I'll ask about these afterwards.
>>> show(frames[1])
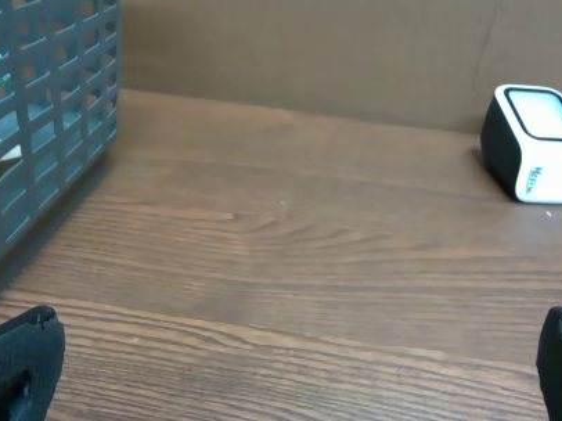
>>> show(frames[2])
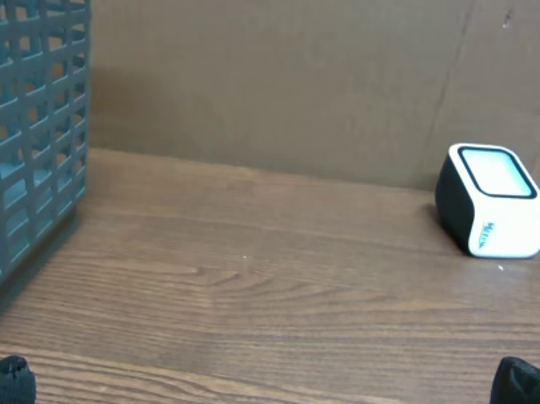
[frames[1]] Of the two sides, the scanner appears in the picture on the right.
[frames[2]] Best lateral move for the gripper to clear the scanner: left.
